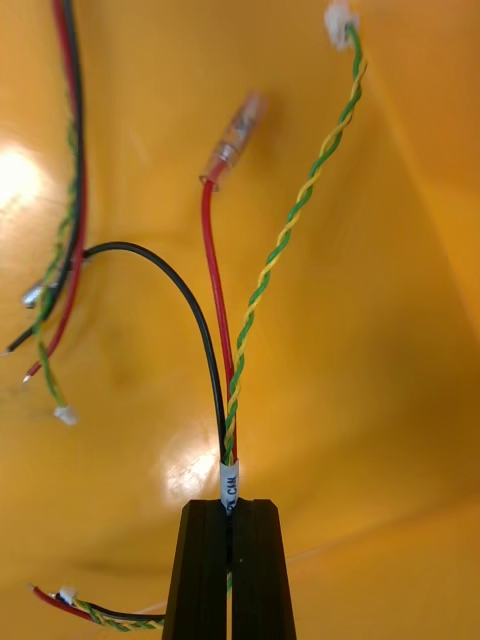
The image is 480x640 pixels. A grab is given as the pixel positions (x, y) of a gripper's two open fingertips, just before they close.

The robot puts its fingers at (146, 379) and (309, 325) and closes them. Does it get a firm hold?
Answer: Yes

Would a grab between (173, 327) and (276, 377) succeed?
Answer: No

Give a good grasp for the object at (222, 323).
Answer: [[171, 355], [277, 336]]

